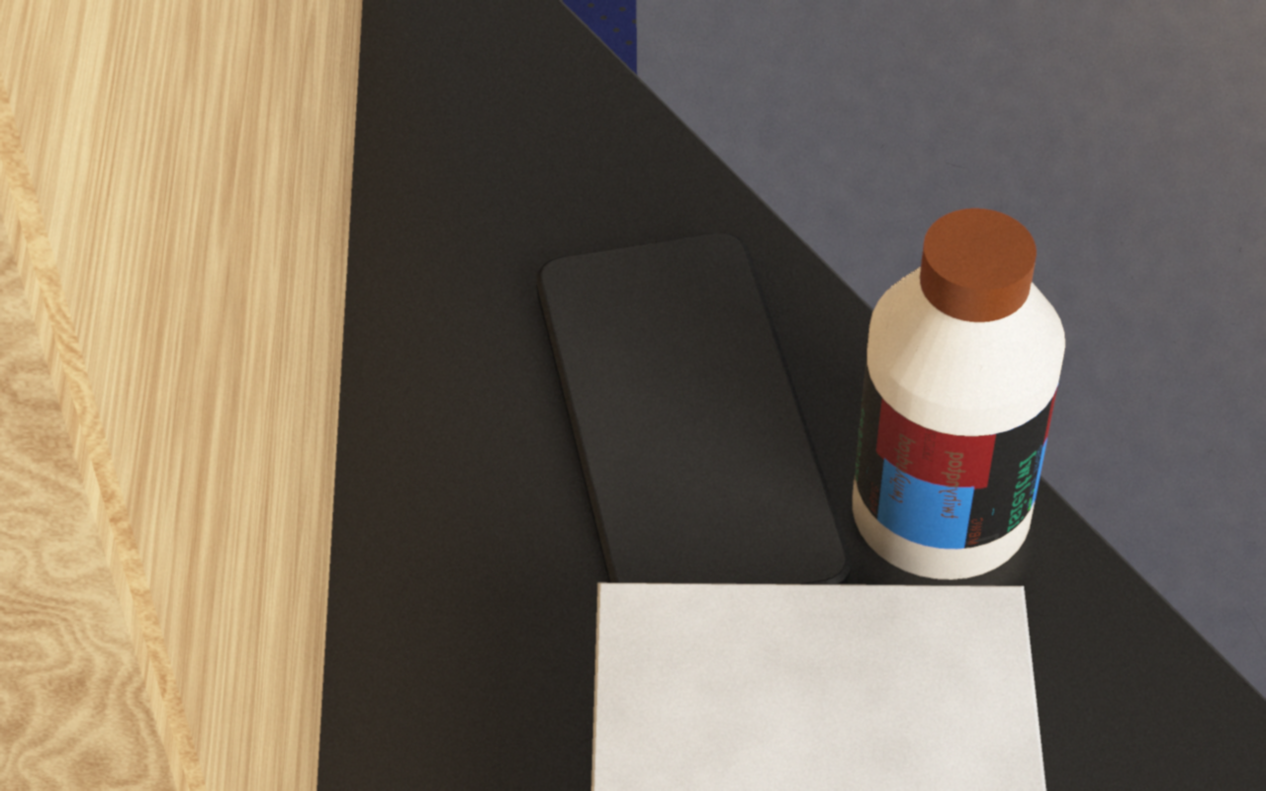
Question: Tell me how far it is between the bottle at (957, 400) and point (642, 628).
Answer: Just about 10.5 cm.

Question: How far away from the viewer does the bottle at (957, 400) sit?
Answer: Close to 63.9 cm.

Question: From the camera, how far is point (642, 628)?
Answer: Roughly 63.7 cm.

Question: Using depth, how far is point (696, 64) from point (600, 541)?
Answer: Roughly 77.4 cm.

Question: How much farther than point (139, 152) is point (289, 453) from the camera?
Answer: I'd say 19.3 cm.

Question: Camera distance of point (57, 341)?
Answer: Maybe 37.2 cm.

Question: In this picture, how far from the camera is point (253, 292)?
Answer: Its depth is about 56.7 cm.

